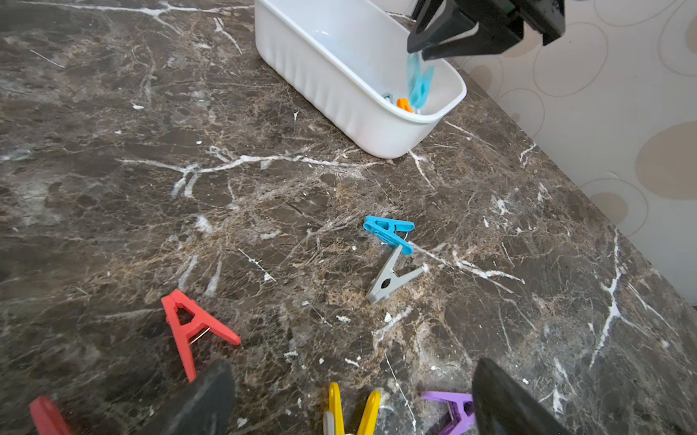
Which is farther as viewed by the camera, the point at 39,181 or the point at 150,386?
the point at 39,181

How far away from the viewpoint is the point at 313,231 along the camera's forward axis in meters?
0.222

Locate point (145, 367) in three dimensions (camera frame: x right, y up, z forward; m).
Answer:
(-0.108, -0.075, 0.143)

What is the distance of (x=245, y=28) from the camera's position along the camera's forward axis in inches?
13.74

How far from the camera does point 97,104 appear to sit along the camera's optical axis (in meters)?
0.218

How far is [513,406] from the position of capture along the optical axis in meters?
0.072

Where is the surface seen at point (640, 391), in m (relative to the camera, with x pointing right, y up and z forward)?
(0.278, -0.155, 0.251)

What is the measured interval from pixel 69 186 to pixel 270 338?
0.161 m

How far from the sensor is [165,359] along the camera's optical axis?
0.484 ft

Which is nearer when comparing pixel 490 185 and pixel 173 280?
pixel 173 280

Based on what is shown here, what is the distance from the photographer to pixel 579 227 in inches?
14.53

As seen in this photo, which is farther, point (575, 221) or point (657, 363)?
point (575, 221)

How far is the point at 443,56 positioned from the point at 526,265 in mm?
219

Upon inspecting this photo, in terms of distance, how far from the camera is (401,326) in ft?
0.671

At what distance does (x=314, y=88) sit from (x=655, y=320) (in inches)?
18.49

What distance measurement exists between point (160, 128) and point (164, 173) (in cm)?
4.5

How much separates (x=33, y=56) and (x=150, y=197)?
0.527ft

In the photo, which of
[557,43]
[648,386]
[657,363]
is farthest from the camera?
[557,43]

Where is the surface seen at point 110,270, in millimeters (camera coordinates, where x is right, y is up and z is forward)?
(-141, -30, 161)

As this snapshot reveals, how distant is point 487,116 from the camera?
45.6 centimetres

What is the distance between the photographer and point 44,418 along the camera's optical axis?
0.115 meters

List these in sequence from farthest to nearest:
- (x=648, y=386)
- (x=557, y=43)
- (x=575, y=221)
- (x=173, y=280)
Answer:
(x=557, y=43), (x=575, y=221), (x=648, y=386), (x=173, y=280)

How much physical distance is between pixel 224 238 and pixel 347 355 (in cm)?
11.5
